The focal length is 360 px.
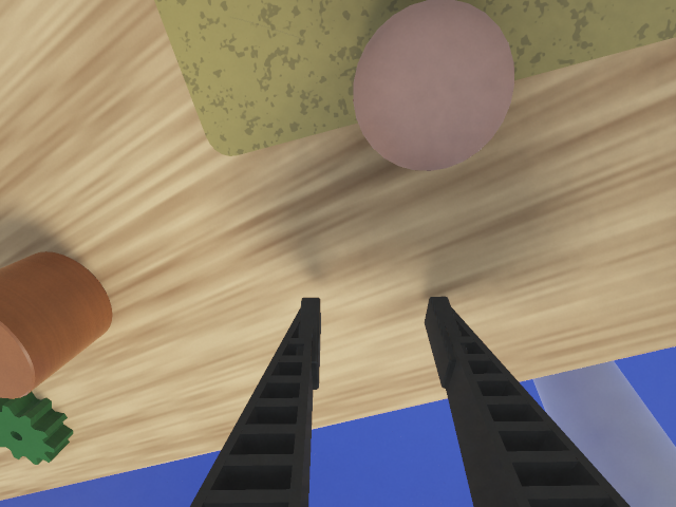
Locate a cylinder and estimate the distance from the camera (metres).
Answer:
(47,318), 0.158 metres

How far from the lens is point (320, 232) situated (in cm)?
15.0

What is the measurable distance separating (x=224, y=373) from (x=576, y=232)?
0.18m

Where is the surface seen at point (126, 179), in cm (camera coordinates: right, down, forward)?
(-9.2, -3.2, 15.8)

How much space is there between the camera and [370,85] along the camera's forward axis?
0.09 m

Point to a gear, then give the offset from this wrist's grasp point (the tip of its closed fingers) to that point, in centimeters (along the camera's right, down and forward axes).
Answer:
[33, 428], offset (-20.6, 8.8, 8.5)

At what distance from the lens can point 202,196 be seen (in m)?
0.15

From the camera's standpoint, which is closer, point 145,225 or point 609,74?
point 609,74

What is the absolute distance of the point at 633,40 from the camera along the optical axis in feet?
0.34

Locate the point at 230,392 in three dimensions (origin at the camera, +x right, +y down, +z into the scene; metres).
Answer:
(-0.059, 0.077, 0.201)

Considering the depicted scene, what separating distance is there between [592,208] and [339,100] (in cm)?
9.6

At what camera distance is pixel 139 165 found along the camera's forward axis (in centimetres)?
15.4

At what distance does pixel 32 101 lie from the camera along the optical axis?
151 mm

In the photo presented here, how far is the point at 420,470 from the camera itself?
44.27 inches

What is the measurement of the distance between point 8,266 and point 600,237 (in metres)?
0.25

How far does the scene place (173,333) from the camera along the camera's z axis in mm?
190

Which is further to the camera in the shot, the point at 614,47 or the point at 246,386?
the point at 246,386

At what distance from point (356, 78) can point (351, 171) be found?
44 millimetres

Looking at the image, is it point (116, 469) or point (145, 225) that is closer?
point (145, 225)

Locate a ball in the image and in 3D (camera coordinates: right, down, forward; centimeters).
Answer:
(433, 85), at (2.1, -3.8, 8.1)
